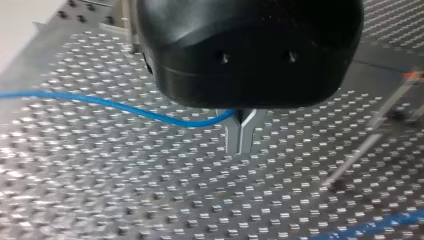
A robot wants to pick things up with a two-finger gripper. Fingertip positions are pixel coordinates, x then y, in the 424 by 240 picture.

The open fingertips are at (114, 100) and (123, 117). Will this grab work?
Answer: No

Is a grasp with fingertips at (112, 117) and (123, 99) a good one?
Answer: Yes

